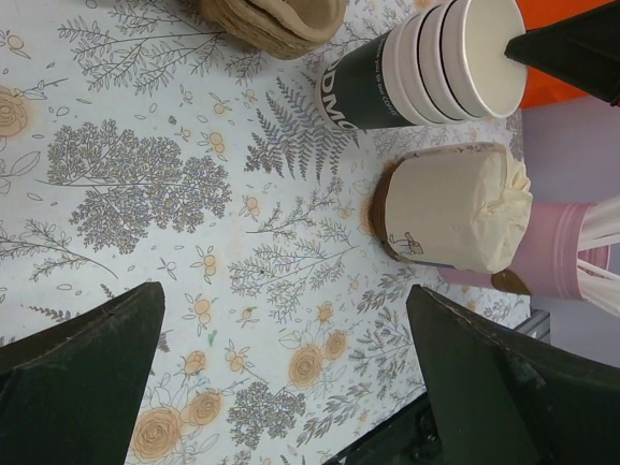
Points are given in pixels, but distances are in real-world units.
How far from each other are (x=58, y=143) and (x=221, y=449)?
0.26m

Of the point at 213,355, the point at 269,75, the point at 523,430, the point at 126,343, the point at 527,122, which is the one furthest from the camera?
the point at 527,122

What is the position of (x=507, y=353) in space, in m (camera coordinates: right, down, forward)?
(0.040, 0.025, 0.086)

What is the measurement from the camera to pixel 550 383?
71mm

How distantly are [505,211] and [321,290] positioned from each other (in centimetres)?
18.0

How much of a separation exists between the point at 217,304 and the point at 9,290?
0.14 metres

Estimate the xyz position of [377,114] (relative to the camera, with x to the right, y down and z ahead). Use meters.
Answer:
(0.056, -0.098, 0.354)

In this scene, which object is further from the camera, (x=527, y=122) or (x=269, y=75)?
(x=527, y=122)

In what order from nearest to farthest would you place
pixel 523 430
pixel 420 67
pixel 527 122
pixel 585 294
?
pixel 523 430 < pixel 420 67 < pixel 585 294 < pixel 527 122

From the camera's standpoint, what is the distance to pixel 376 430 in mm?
476

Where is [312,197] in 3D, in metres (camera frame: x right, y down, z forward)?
(0.002, -0.033, 0.398)

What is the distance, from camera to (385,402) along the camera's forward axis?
0.48m

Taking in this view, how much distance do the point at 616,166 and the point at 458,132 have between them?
0.885 feet

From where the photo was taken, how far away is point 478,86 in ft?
0.95

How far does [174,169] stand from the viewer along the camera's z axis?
0.31 meters

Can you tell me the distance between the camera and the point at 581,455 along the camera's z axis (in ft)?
0.21

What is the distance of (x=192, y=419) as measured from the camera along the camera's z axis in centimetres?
32.3

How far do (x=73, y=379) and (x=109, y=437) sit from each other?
0.03 m

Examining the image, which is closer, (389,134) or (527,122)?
(389,134)

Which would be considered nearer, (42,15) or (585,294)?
(42,15)

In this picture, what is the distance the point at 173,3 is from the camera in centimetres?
30.5

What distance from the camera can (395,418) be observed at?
0.50 meters

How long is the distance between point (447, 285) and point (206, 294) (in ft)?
1.13
